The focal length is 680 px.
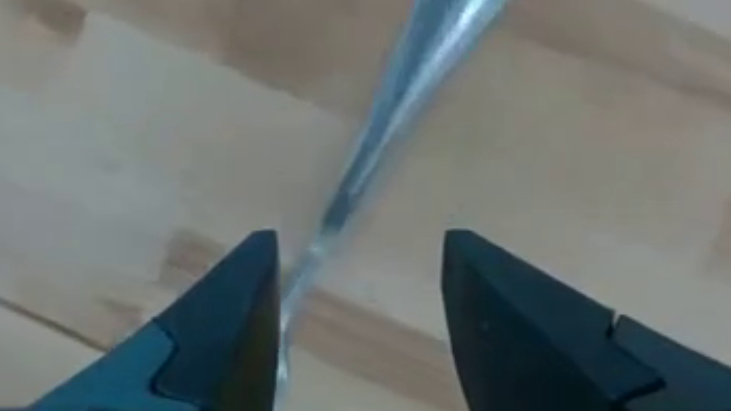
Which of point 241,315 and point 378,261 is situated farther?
point 378,261

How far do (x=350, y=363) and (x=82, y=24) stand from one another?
11.5 cm

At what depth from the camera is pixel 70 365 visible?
190 millimetres

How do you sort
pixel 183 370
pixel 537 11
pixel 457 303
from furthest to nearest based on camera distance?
pixel 537 11
pixel 457 303
pixel 183 370

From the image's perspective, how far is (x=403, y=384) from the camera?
18.9 cm

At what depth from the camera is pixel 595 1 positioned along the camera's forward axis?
16.8 cm

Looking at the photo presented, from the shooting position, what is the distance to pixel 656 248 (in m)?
0.180

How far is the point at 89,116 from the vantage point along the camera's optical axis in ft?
0.577

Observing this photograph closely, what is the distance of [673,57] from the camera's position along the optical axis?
0.559 feet

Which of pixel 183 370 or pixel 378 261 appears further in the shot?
pixel 378 261

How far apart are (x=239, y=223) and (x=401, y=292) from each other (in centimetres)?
4.6

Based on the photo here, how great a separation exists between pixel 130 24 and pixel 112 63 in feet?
0.038

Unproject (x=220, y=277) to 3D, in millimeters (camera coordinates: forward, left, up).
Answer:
(87, 19, -9)

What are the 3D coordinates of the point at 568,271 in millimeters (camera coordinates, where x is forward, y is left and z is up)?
(182, -52, -17)

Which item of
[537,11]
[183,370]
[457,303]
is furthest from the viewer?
[537,11]

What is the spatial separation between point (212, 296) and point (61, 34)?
0.123 metres

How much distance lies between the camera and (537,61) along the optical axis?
171 millimetres

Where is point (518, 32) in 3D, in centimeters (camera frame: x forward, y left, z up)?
(17.0, -3.8, 4.3)

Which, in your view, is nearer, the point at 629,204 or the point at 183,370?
the point at 183,370

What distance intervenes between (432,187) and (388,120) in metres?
0.021

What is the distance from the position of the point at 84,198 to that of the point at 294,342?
2.72 inches

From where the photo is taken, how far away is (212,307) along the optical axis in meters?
0.078

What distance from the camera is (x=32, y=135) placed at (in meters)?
0.177
